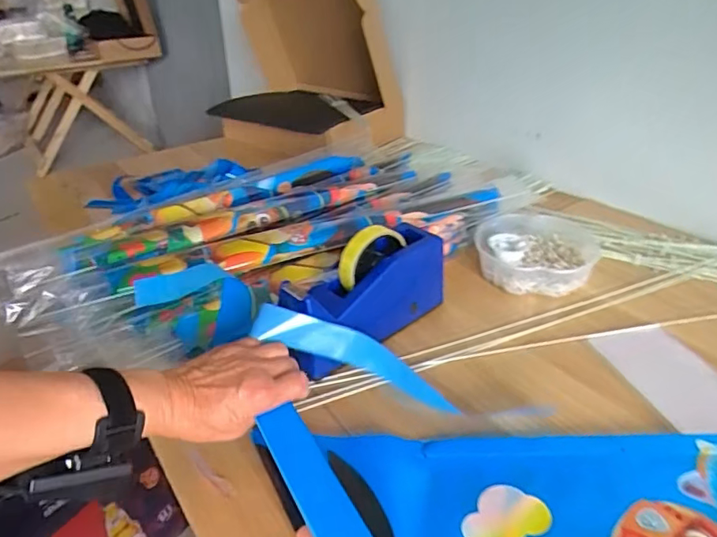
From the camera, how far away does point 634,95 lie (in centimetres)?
176.3

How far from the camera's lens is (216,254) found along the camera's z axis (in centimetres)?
58.1

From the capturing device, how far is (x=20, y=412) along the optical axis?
1.039 ft

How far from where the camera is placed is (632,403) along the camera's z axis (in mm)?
511

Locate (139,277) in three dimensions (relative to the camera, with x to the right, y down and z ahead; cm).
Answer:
(-24.0, 1.0, 56.9)

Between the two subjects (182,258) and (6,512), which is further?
(6,512)

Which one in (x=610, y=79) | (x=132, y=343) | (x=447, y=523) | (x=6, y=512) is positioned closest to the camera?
(x=447, y=523)

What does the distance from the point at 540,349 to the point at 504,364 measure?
5.0 centimetres

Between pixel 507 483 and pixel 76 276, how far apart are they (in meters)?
0.492

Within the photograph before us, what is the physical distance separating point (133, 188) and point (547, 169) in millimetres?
1376

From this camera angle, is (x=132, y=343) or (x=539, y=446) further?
(x=132, y=343)

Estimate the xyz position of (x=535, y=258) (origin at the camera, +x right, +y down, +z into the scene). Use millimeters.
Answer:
(238, -13, 696)

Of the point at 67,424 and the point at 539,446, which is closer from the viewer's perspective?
the point at 67,424

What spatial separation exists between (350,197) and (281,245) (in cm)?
20.0

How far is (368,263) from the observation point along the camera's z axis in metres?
0.567

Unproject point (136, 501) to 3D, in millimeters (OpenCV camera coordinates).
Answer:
(-354, 370, 825)

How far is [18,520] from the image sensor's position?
0.661 metres

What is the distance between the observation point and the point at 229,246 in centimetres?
59.6

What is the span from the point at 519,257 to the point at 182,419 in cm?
46.1

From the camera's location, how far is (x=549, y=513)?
0.402 m

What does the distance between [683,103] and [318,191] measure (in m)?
1.652

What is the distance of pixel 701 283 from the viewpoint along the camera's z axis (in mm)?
653

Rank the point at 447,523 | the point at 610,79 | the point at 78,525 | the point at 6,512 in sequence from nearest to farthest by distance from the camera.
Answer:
the point at 447,523, the point at 6,512, the point at 78,525, the point at 610,79
